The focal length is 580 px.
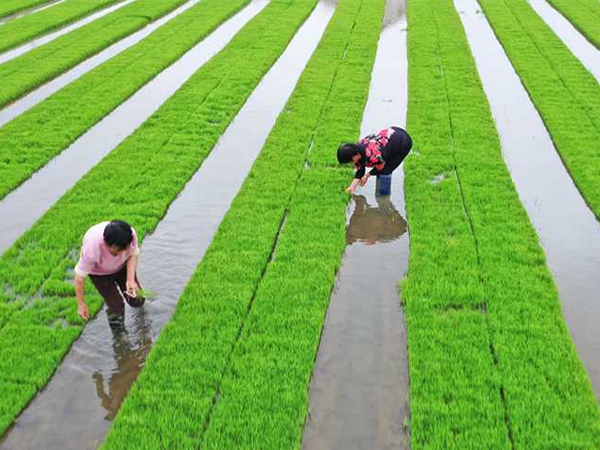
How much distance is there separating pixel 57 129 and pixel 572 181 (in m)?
8.64

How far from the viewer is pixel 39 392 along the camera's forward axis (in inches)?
197

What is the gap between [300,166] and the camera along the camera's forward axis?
29.4ft

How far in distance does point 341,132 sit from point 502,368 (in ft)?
19.0

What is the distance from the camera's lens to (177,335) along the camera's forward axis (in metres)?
5.53

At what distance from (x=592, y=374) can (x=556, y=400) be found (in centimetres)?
63

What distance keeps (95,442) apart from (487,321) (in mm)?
3739

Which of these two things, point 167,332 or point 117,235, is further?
point 167,332

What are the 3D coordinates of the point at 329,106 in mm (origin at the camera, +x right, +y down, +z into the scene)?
(578, -2312, 11391)

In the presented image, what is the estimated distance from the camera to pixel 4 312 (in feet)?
19.1

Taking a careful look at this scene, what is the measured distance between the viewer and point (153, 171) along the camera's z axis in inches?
347

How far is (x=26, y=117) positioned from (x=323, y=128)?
5.66 m

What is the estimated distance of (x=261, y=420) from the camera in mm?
4652

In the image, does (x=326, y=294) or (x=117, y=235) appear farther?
(x=326, y=294)

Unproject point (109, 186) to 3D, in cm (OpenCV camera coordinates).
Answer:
(-276, -56, 837)

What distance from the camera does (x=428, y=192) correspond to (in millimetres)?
8218

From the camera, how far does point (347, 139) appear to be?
32.4 ft

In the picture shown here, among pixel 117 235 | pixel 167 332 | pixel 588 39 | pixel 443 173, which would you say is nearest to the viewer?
pixel 117 235

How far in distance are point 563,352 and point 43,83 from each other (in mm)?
12107

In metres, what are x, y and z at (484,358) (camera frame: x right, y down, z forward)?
(1.65, 1.20, 5.31)

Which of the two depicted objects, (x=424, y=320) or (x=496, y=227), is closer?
(x=424, y=320)

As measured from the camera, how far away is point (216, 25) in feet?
60.5

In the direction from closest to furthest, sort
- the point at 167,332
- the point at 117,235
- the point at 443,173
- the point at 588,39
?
the point at 117,235
the point at 167,332
the point at 443,173
the point at 588,39
